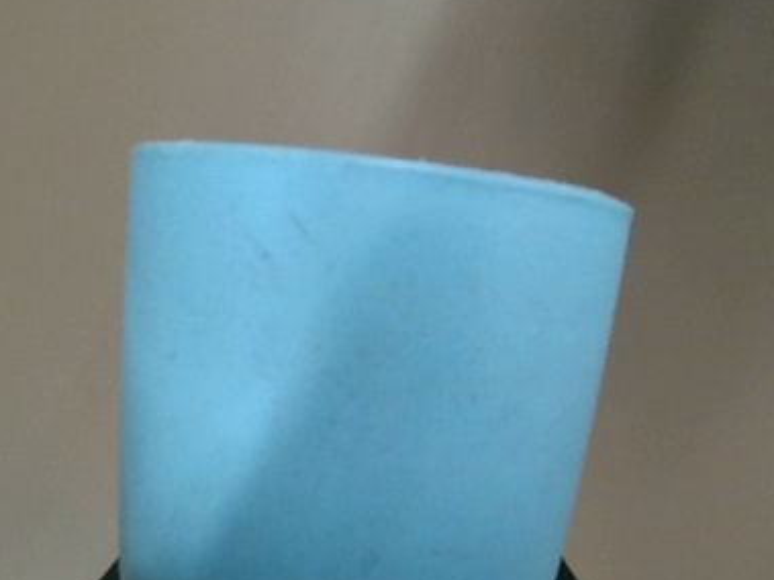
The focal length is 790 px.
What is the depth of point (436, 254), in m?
0.104
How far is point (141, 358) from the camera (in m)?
0.123
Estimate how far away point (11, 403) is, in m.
0.488
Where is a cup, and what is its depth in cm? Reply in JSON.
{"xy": [366, 337], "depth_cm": 10.6}
